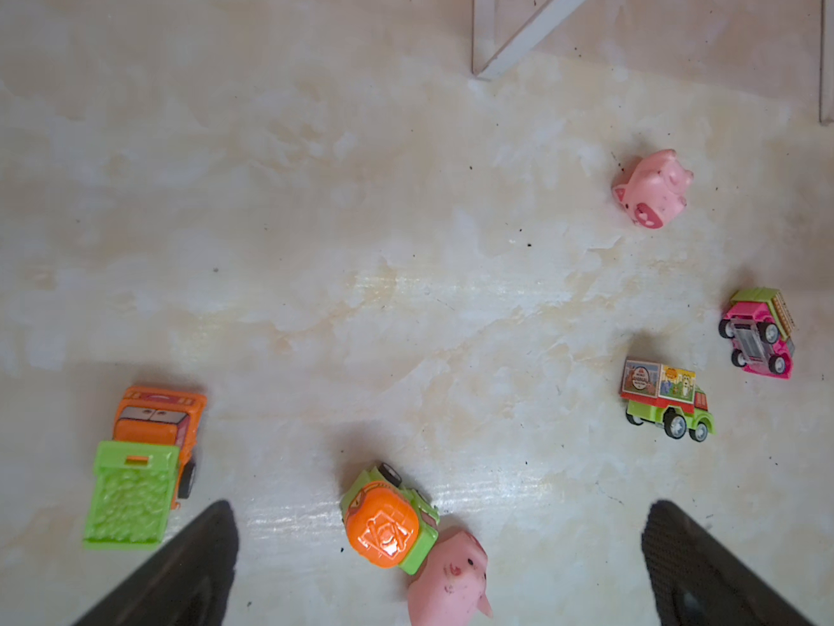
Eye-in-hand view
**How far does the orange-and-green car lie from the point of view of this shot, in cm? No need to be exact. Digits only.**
18

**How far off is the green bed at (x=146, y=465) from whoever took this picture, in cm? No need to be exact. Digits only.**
15

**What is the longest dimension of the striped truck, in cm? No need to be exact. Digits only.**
5

